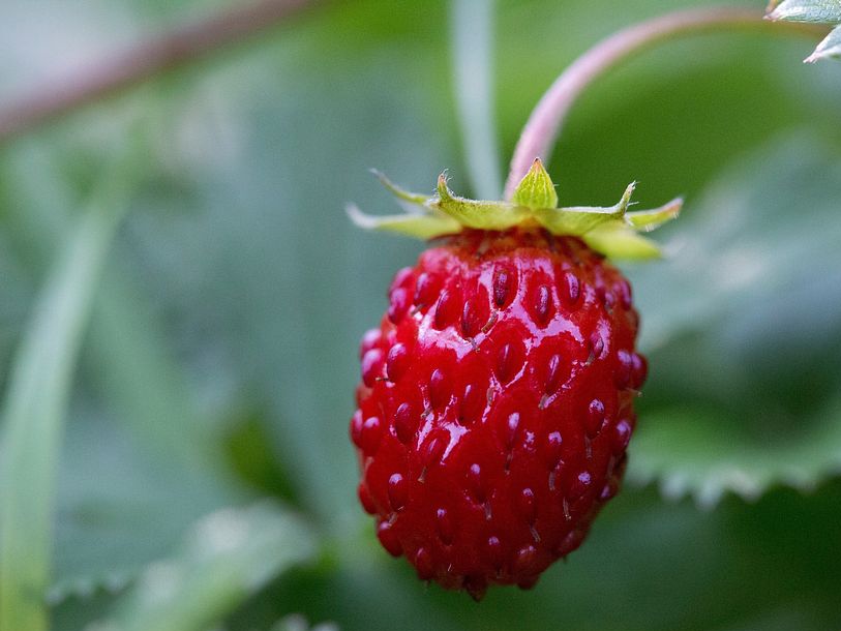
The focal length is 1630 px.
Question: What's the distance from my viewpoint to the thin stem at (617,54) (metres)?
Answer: about 0.072 metres

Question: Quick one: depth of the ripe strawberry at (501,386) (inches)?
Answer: about 2.6 inches

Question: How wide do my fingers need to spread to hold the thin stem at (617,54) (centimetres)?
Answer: about 0.1 centimetres

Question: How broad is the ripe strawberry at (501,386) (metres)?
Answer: about 0.011 metres

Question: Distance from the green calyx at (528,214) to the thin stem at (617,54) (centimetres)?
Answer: about 1.0 centimetres

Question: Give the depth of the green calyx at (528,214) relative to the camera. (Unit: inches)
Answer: about 2.7 inches

